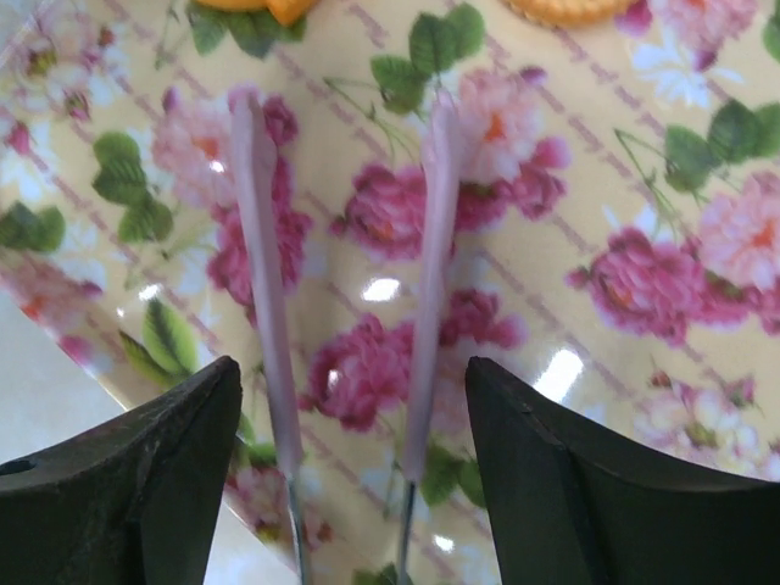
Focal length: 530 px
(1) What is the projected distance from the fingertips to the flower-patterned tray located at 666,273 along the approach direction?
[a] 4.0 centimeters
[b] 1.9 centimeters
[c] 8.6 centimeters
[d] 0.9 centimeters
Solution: b
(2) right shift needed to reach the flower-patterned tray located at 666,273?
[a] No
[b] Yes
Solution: b
